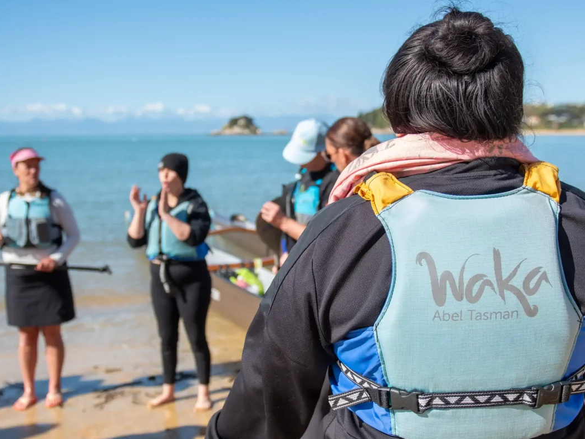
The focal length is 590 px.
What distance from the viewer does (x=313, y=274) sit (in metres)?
1.20

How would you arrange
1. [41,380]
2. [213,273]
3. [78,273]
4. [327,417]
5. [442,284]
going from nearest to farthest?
[442,284] < [327,417] < [41,380] < [213,273] < [78,273]

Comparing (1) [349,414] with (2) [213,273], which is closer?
(1) [349,414]

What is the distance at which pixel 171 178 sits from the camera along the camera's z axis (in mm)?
4148

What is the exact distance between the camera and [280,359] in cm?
127

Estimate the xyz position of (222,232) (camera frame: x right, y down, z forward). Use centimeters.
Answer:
(-124, 22, 1049)

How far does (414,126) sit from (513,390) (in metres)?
0.57

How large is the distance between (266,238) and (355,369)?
3.27m

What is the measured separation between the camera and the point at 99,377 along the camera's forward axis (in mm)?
5148

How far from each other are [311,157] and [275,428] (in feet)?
9.46

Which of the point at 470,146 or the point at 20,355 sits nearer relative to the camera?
the point at 470,146

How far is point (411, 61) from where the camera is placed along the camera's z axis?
4.03 ft

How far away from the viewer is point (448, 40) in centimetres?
121

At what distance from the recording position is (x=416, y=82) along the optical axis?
4.00 ft

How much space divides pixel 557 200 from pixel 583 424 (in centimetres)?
53

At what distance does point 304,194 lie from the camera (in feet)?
13.2

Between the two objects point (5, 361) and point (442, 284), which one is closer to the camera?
point (442, 284)

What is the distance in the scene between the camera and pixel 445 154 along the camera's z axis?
120 cm

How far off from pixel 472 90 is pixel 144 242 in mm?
3482

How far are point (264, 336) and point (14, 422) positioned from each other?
3697 millimetres

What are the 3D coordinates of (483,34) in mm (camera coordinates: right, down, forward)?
(399, -385, 1217)

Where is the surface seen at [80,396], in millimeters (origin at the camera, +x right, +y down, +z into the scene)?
(-1682, 1402, 4683)

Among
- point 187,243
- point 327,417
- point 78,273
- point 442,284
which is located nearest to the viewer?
point 442,284
